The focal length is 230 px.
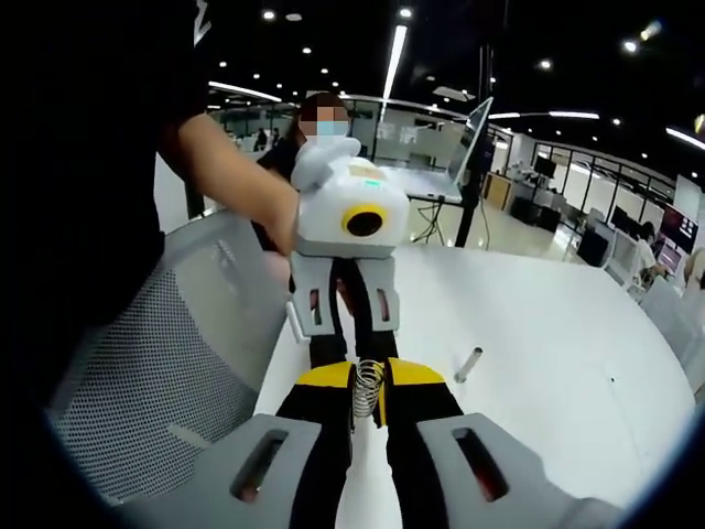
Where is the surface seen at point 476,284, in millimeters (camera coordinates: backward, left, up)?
(-456, -244, -52)

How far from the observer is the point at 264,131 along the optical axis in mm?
4557

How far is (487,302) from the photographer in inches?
15.87

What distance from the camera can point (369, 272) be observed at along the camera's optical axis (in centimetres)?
17.7

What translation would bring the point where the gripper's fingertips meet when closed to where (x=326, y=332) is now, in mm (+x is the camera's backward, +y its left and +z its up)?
(-20, 27, 15)

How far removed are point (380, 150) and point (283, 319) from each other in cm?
570.2

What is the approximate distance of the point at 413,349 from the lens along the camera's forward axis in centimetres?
29.6

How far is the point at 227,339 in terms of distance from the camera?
21.8 cm

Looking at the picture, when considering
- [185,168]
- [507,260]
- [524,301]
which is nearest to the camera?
[185,168]

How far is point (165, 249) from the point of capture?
169 mm

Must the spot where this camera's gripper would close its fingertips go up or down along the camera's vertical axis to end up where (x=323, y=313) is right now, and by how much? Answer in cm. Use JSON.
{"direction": "up", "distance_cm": 2.6}

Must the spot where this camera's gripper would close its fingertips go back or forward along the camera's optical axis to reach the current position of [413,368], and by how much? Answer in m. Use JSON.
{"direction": "back", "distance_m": 0.030}

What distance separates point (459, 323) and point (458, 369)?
0.317 feet

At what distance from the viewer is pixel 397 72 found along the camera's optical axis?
3.83 metres

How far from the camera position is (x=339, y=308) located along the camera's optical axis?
0.36 m

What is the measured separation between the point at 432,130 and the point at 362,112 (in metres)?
1.75

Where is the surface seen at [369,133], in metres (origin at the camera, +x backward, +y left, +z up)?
(-5.151, -0.180, 3.103)

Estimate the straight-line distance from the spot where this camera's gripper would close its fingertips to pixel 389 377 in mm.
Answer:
37

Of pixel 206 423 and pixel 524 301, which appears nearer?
pixel 206 423

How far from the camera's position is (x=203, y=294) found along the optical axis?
8.02 inches

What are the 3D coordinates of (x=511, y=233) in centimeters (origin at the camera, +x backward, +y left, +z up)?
(-345.3, -259.3, 47.5)

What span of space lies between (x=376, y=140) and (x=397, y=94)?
136.4cm

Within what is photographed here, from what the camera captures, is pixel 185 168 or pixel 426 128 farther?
pixel 426 128

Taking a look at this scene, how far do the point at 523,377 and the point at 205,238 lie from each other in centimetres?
45.4

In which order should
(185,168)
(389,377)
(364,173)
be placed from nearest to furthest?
1. (389,377)
2. (364,173)
3. (185,168)

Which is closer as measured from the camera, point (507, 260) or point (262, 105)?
point (507, 260)

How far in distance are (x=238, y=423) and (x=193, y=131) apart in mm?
349
